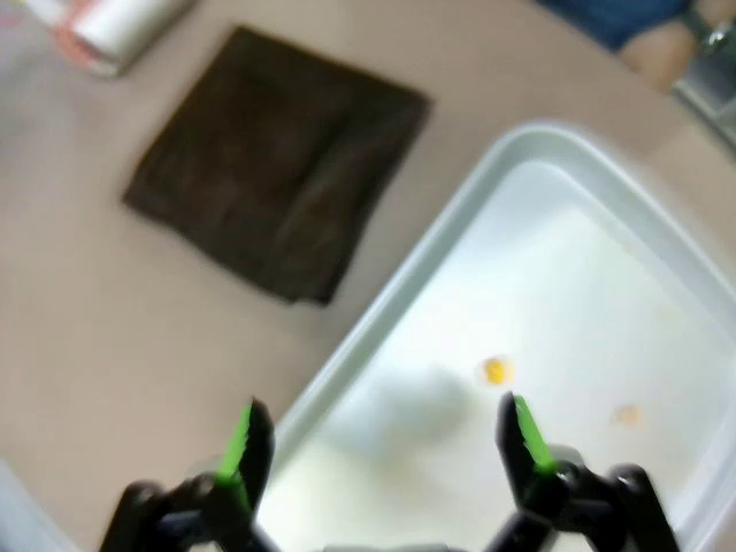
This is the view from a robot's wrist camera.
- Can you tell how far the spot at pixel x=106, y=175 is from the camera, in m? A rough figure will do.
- 0.26 m
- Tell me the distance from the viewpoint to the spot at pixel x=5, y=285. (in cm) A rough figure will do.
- 25 cm
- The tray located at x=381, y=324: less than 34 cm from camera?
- yes
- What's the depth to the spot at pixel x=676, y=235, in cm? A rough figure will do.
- 23 cm
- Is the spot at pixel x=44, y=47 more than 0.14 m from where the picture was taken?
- yes
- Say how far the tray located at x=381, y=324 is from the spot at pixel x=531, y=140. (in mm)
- 149 mm
